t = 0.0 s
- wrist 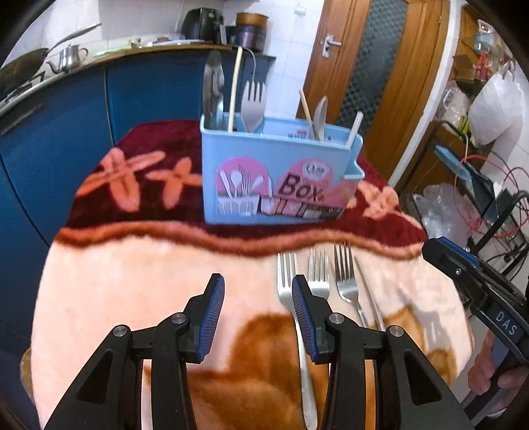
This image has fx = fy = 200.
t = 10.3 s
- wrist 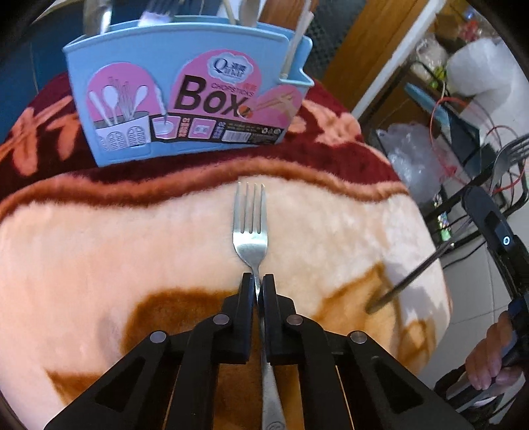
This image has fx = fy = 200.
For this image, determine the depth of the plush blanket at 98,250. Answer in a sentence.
It's about 9.9 cm away.
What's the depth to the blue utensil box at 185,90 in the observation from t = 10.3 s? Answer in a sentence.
It's 10.3 cm away.
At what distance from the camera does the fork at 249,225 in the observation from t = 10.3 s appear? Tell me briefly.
Roughly 13.7 cm from the viewpoint.
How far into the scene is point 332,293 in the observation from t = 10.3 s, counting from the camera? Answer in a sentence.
I'd say 13.6 cm.
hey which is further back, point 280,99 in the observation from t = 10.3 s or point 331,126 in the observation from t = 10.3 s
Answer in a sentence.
It would be point 331,126 in the observation from t = 10.3 s.
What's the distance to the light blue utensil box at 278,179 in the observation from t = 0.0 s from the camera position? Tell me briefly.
Around 19.5 cm.
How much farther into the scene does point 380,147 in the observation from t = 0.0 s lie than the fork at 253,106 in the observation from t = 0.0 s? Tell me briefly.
Around 103.9 cm deeper.
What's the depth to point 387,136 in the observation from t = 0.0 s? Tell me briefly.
Estimated at 115.2 cm.
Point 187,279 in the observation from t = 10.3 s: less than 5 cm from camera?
no
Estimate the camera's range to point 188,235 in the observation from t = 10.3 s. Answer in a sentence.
Point 188,235 in the observation from t = 10.3 s sits about 12.4 cm away.
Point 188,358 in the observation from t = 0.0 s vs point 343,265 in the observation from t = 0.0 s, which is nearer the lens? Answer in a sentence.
Point 188,358 in the observation from t = 0.0 s is closer.
